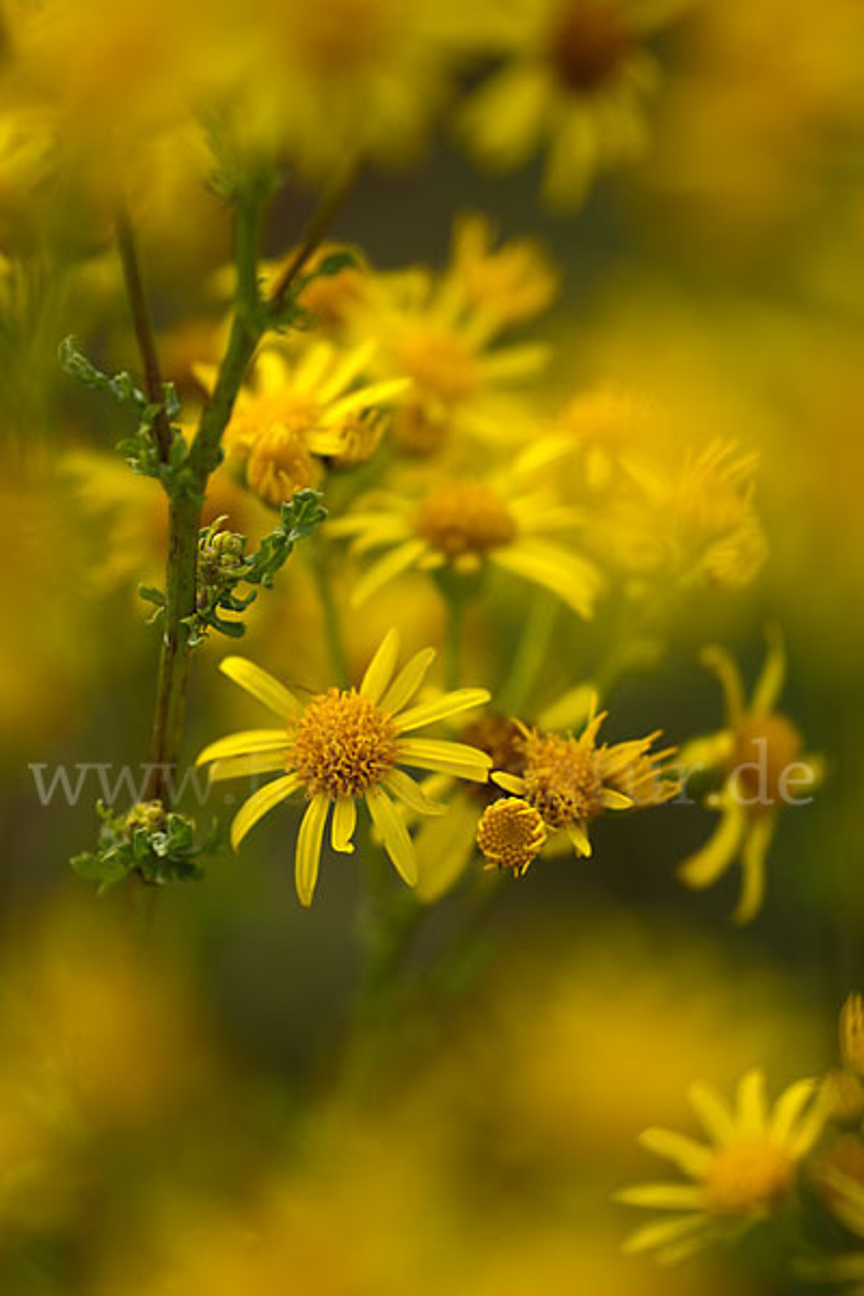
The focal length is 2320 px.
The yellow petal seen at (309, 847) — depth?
6.4 inches
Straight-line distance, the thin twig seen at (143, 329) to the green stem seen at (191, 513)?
0.5 inches
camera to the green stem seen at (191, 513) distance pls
6.1 inches
